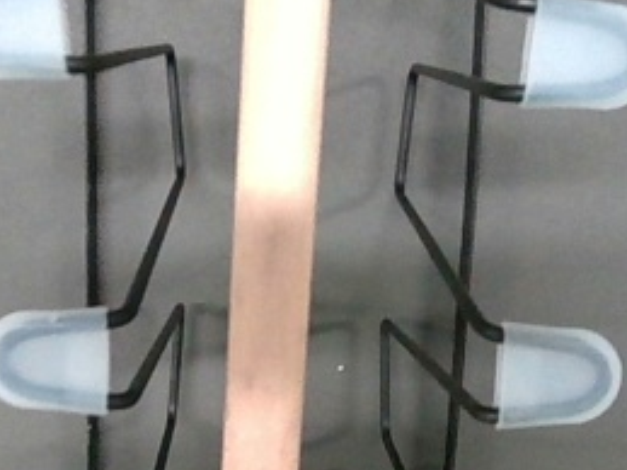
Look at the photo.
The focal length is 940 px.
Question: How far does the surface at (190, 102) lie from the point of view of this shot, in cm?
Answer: Close to 31.7 centimetres.

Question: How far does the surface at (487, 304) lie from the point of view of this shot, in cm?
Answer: Close to 33.4 centimetres.

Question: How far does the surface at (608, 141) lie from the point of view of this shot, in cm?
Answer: Close to 32.6 centimetres.

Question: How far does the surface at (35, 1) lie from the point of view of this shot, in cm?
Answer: Close to 15.9 centimetres.

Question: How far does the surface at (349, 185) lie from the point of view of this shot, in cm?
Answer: Close to 32.4 centimetres.

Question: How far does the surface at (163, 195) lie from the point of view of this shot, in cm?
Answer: Close to 32.2 centimetres.

